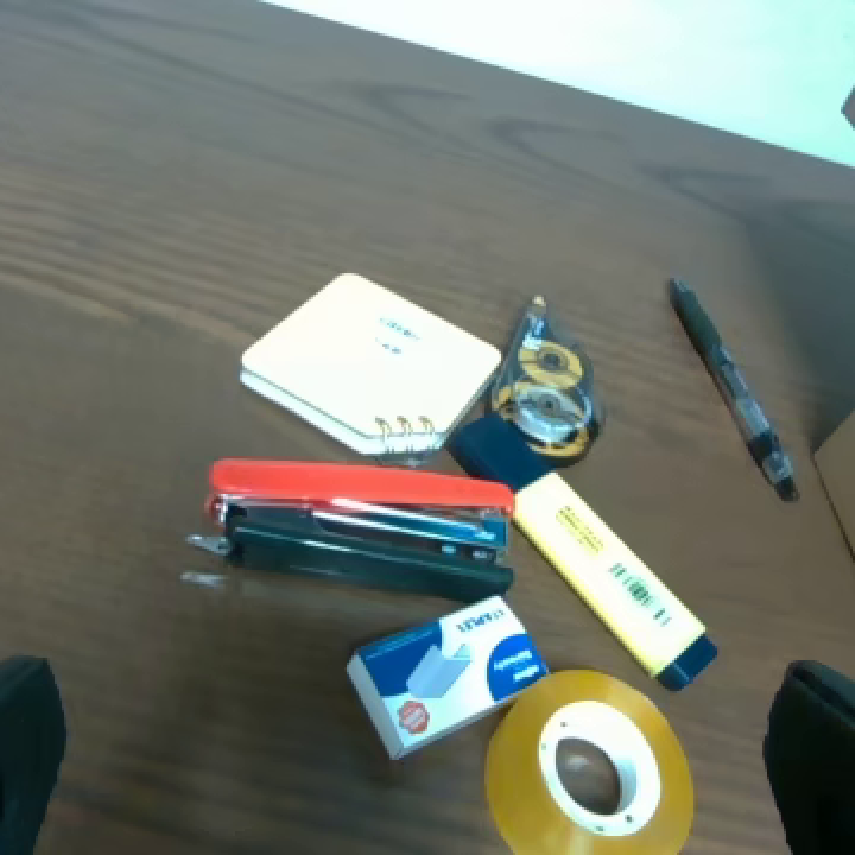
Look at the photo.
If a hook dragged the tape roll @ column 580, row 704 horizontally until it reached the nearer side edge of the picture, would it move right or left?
Right
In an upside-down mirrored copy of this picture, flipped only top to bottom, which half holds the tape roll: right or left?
Right
